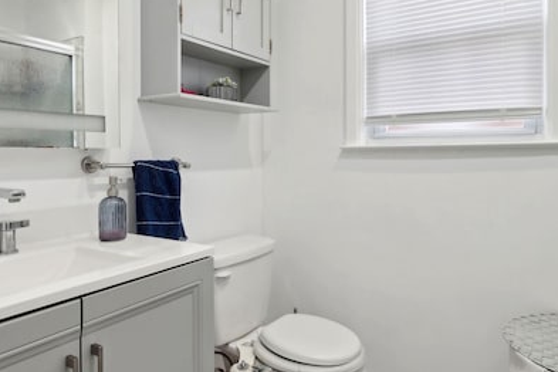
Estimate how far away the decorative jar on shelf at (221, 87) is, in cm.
182.0
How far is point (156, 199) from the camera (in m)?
1.577
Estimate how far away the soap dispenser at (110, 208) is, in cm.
139.3
